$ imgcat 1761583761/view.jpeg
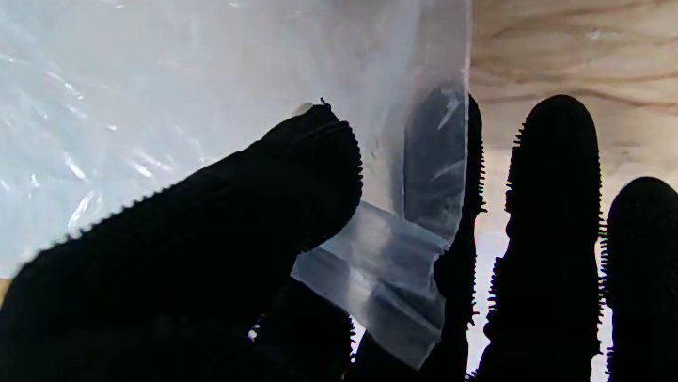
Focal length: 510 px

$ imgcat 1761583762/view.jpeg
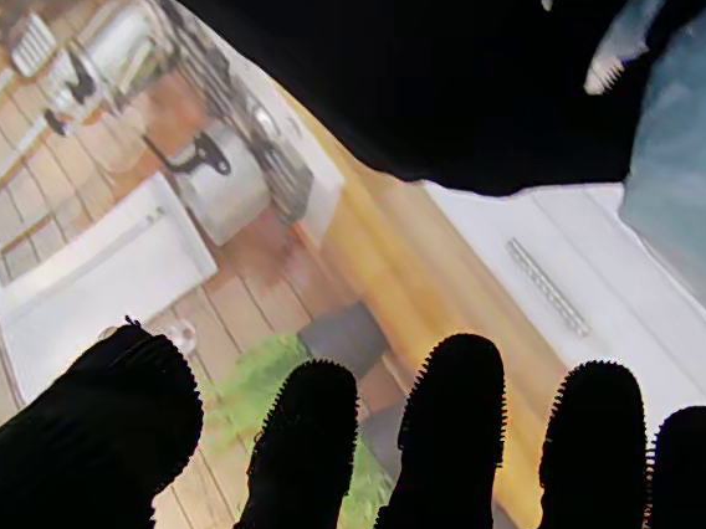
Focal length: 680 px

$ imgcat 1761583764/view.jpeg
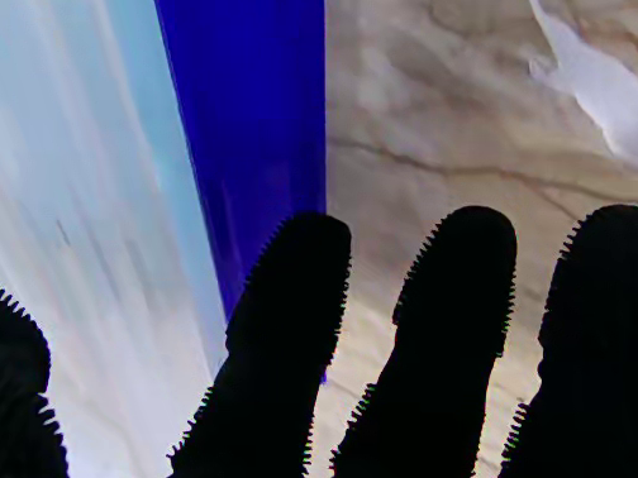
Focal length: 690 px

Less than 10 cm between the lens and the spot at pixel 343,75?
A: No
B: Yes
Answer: A
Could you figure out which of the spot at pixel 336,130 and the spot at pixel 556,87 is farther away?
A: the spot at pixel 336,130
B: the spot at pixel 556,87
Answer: A
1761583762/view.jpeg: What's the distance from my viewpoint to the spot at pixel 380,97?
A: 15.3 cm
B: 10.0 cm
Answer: A
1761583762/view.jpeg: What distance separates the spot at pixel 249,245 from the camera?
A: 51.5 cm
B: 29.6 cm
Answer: A
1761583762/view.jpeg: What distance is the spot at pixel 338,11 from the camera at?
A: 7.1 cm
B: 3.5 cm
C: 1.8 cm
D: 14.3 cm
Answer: D
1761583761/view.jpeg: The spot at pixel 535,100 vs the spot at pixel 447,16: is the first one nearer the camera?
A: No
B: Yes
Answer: A
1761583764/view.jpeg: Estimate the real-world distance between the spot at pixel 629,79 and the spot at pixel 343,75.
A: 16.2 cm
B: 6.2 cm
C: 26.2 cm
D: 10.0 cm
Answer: B
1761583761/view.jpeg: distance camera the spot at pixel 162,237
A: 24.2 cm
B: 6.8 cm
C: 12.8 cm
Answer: B
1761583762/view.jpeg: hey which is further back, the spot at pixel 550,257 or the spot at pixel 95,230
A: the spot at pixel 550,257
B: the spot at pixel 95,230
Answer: B
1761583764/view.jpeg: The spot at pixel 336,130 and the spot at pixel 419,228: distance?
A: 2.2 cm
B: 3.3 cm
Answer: B
